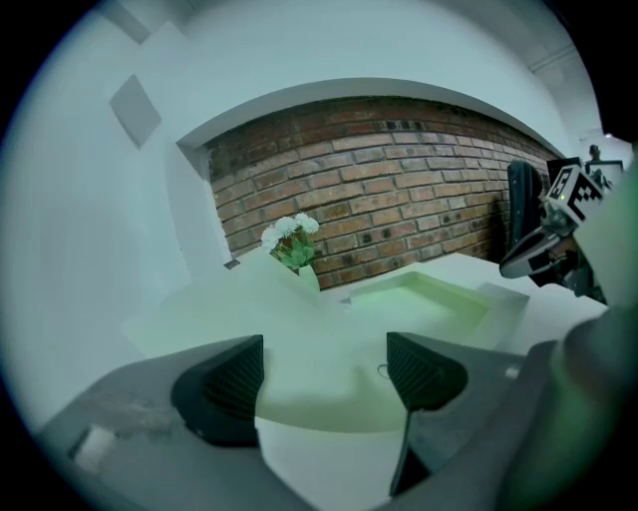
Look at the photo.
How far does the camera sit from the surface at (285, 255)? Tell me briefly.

Depth: 43.0 centimetres.

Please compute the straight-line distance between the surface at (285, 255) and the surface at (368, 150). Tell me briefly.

Approximately 47.0 centimetres.

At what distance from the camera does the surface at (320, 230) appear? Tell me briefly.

Estimated at 51.7 centimetres.

